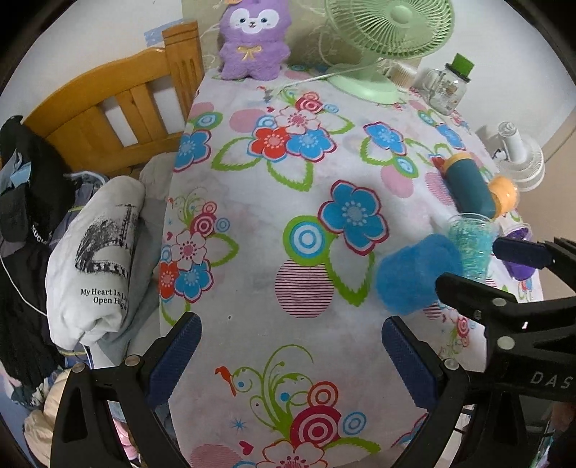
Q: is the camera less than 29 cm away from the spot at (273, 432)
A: yes
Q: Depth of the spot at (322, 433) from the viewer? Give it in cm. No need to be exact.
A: Approximately 16 cm.
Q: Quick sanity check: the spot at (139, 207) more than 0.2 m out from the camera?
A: yes
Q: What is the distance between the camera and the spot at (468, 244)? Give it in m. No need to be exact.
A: The camera is 0.19 m from the spot at (468, 244).
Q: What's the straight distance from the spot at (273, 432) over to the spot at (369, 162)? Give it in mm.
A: Around 347 mm, point to point.
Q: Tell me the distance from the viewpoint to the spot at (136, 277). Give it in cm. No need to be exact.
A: The spot at (136, 277) sits about 32 cm away.
